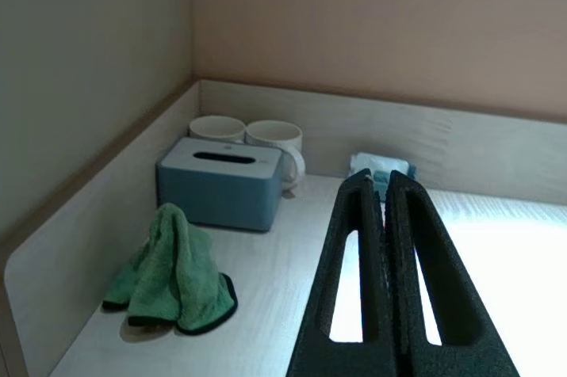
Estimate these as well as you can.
Distance from camera: which is greater, the green cloth at (171, 289) or the tissue box at (217, 176)?
the tissue box
Width across the green cloth at (171, 289), please. Roughly is fine.
136 millimeters
Estimate the distance that separates the green cloth at (171, 289) and the tissue box at (217, 176). Roughly is fine.
188 millimeters
